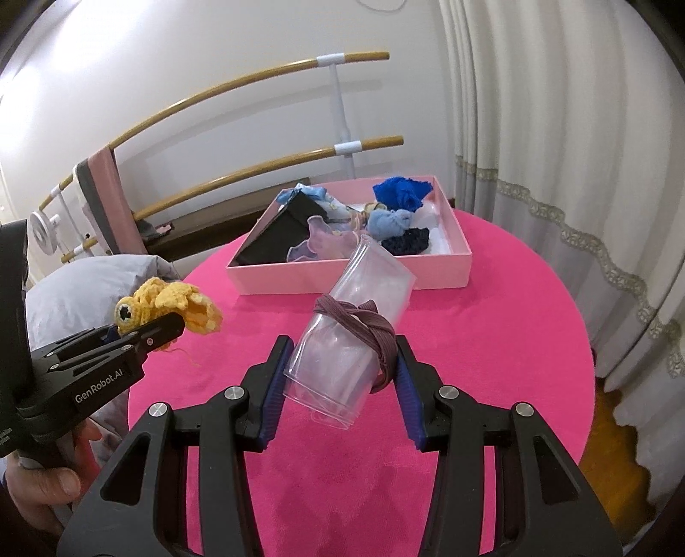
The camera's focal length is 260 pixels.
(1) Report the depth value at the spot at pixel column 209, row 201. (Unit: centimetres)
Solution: 152.9 cm
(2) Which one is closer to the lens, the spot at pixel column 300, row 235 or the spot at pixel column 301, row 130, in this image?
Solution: the spot at pixel column 300, row 235
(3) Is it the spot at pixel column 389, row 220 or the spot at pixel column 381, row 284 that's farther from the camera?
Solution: the spot at pixel column 389, row 220
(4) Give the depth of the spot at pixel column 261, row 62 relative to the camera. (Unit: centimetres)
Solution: 107.6 cm
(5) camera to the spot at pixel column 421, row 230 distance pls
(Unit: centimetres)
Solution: 34.3 cm
